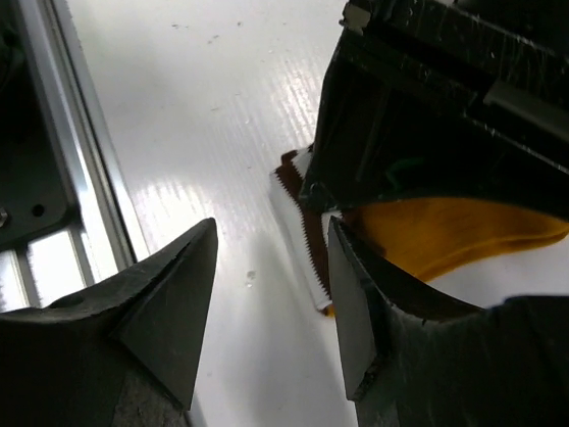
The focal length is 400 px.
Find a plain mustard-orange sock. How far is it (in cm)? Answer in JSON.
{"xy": [429, 237], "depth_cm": 19.5}
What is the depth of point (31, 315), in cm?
6.2
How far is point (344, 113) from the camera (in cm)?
15.4
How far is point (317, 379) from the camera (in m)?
0.19
